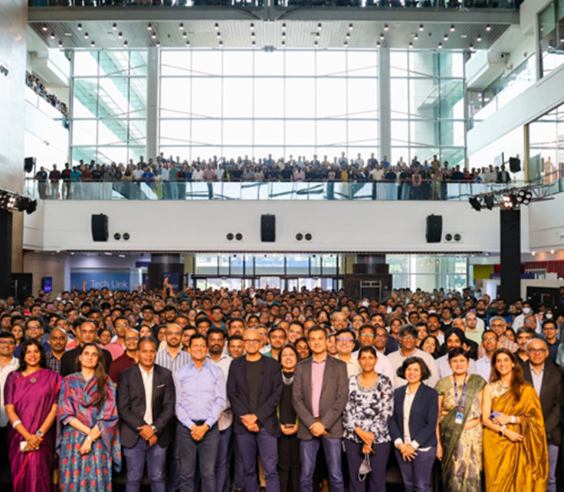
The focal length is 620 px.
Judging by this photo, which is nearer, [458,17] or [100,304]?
[100,304]

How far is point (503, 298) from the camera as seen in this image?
1544 centimetres

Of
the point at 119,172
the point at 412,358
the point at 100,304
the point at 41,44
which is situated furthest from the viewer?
the point at 41,44

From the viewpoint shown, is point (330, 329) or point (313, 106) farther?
point (313, 106)

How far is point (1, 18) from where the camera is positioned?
20276mm

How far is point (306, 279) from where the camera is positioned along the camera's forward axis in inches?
1118

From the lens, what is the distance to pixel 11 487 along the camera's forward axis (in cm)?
583

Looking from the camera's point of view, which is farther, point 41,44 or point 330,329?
point 41,44

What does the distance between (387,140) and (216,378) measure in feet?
88.0

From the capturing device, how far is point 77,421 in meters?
5.15

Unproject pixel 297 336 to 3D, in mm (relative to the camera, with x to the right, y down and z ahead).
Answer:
(184, 1058, 7309)

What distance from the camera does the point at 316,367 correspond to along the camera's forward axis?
226 inches

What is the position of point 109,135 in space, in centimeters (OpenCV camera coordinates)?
(-898, -575, 3181)

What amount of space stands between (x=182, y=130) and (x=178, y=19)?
7161mm

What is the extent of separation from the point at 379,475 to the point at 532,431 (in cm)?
135

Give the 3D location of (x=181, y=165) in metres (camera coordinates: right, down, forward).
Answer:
(-3.80, -3.02, 23.18)

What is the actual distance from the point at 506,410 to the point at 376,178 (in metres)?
17.6

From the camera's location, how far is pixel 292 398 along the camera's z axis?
5.73 metres

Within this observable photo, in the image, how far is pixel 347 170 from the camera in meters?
22.8

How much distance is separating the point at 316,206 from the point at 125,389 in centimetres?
1737

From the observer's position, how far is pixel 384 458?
5.41 m

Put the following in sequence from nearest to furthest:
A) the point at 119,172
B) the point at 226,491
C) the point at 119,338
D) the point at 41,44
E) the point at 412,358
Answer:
the point at 412,358
the point at 226,491
the point at 119,338
the point at 119,172
the point at 41,44

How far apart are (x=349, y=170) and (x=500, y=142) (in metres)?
9.05
